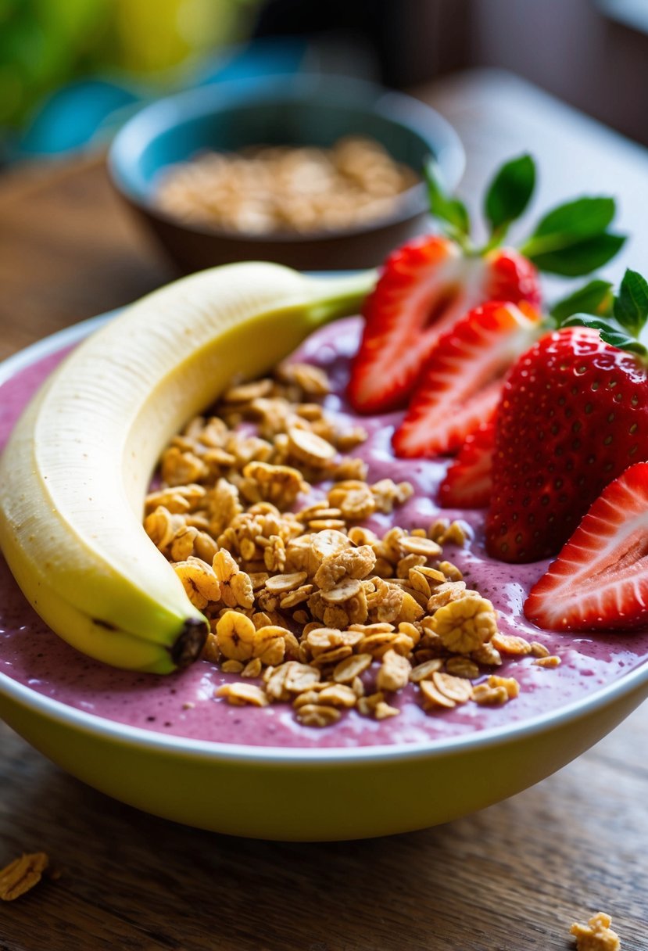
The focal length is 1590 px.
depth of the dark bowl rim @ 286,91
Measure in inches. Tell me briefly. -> The dark bowl rim @ 286,91 sits 21.0 in from the camera.
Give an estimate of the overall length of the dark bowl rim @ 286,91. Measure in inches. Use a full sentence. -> In the real world, the longest dimension of the dark bowl rim @ 286,91 is about 4.4 in.
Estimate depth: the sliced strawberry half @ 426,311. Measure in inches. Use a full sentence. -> The camera sees the sliced strawberry half @ 426,311 at a depth of 14.7 in.
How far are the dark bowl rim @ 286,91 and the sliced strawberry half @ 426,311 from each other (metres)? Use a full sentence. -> The vector from the dark bowl rim @ 286,91 to the sliced strawberry half @ 426,311 has a length of 0.187 m.
